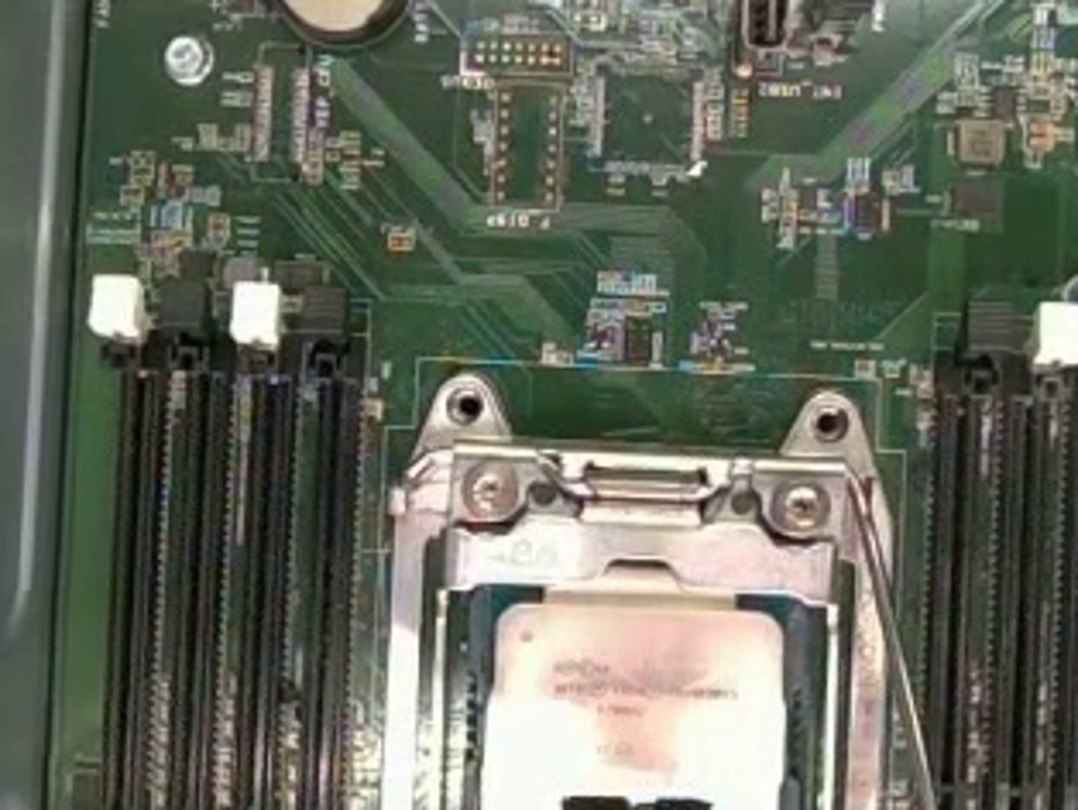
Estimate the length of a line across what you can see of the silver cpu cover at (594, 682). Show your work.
True size: about 7.5 cm
Opposite edges: (389, 675), (883, 694)
Apparent size = sqrt((883 - 389)^2 + (694 - 675)^2) = 494 px
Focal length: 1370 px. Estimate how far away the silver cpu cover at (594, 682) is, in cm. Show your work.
Distance = focal length * true size / apparent size = 1370 * 7.5 / 494 = 20.8 cm
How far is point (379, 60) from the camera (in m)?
0.21
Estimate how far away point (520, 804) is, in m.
0.20
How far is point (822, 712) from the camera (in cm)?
20.3
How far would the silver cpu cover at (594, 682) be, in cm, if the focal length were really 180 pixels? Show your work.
Distance = focal length * true size / apparent size = 180 * 7.5 / 494 = 2.7 cm
